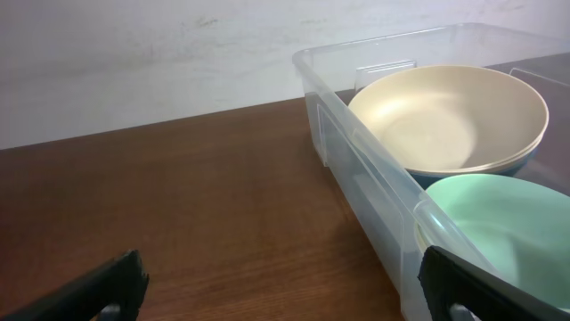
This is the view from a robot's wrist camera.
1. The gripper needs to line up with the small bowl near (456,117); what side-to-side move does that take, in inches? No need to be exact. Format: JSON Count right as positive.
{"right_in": 9}
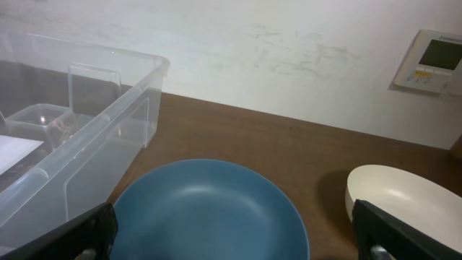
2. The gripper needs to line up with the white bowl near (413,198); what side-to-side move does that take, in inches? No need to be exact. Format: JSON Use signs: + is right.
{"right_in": 12}
